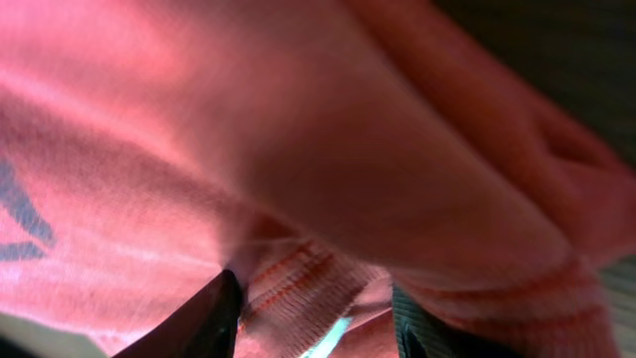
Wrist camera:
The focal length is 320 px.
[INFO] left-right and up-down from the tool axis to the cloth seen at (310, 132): 0 cm to the left; 5 cm up
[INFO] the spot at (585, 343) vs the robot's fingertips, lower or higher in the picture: lower
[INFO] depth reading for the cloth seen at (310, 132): 7 cm
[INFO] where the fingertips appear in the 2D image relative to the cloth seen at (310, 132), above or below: below
